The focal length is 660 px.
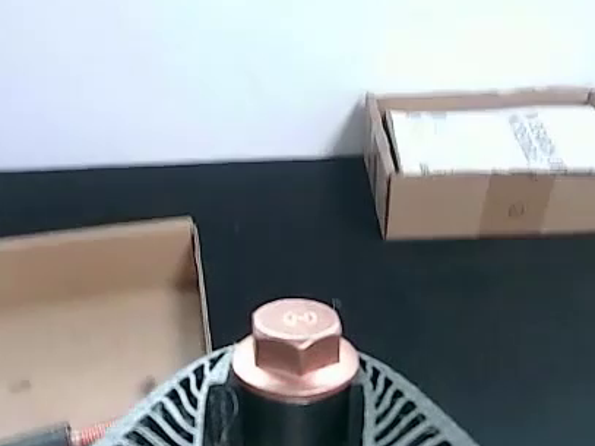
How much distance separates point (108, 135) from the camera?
503 mm

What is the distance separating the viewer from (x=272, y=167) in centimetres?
51.5

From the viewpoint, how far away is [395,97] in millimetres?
484

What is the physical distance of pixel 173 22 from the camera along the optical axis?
1.493 ft

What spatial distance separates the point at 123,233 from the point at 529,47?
0.32 m

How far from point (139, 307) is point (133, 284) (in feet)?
0.05

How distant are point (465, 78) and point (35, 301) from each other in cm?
33.1

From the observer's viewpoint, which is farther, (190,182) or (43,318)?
(190,182)

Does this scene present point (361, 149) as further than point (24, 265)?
Yes

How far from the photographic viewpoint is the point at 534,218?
0.42 meters

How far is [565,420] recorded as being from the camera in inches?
12.38

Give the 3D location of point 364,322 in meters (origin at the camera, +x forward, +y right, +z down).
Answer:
(0.374, 0.039, 0.057)

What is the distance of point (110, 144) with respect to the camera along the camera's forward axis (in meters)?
0.51

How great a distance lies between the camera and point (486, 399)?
32.6cm

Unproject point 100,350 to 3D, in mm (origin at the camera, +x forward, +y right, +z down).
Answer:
(356, -105, 68)

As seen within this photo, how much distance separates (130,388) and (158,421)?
0.803 feet

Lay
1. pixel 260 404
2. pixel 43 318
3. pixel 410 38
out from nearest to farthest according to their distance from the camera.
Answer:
pixel 260 404
pixel 43 318
pixel 410 38

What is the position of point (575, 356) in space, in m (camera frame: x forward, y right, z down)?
(0.349, 0.151, 0.072)

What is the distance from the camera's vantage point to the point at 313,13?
45.7 cm

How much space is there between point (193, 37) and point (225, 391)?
0.38 m

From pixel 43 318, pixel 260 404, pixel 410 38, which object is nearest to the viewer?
pixel 260 404

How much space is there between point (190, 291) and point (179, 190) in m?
0.12

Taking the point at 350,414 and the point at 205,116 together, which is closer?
the point at 350,414
